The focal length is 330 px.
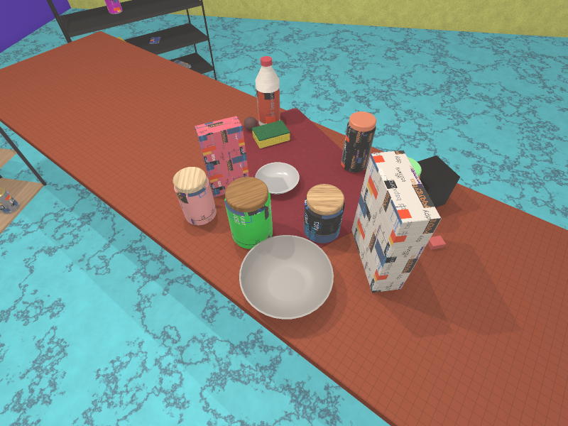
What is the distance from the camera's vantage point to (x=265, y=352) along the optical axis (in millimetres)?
1141

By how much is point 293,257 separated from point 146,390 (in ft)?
2.57

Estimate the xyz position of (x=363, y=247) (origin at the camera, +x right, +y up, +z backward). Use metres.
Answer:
(0.159, -0.068, -0.651)

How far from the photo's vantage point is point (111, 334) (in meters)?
1.19

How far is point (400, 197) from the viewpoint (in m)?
0.49

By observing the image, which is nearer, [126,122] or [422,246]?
[422,246]

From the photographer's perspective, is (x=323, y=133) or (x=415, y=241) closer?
(x=415, y=241)

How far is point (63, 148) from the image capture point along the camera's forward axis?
0.92 metres

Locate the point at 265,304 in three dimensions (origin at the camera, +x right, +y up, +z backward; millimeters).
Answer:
(-35, -168, -605)

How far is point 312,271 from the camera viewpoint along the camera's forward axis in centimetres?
65.1

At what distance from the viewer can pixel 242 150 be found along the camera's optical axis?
723 millimetres

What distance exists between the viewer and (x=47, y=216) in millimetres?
1545

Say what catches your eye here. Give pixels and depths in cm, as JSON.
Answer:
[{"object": "box", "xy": [223, 153], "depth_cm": 70.9}, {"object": "bottle", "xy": [268, 93], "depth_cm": 88.1}, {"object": "block", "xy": [436, 243], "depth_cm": 68.6}, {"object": "jar", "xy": [358, 141], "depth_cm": 76.2}]

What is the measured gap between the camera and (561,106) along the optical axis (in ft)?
6.77

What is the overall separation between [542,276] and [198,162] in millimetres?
817

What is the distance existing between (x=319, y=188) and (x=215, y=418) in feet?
2.70

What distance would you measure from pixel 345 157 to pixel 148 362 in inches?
37.36

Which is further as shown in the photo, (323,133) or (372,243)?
(323,133)
